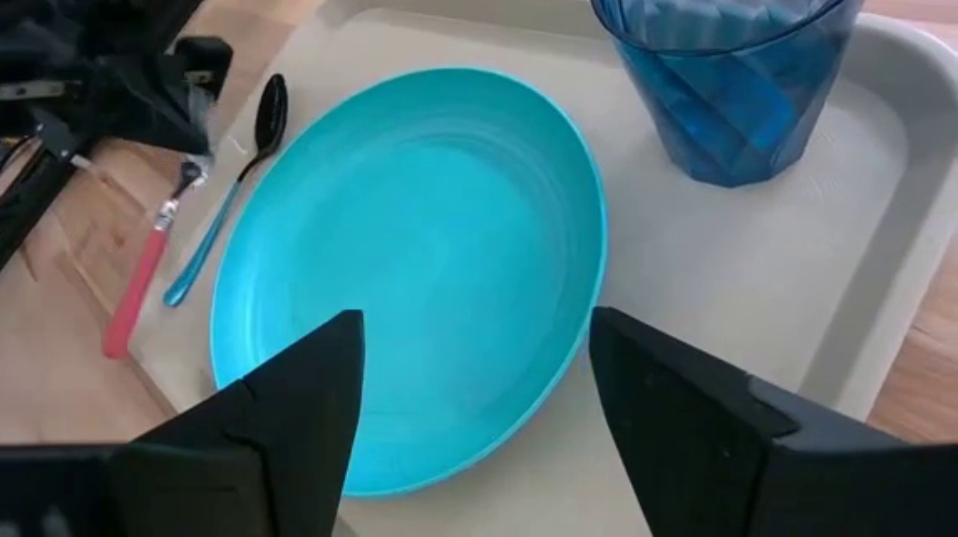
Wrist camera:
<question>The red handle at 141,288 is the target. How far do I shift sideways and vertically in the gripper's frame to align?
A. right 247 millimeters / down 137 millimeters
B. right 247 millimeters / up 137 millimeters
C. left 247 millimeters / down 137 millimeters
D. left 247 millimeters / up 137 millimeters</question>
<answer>C</answer>
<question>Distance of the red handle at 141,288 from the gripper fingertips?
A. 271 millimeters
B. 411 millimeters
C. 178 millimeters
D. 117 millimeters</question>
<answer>B</answer>
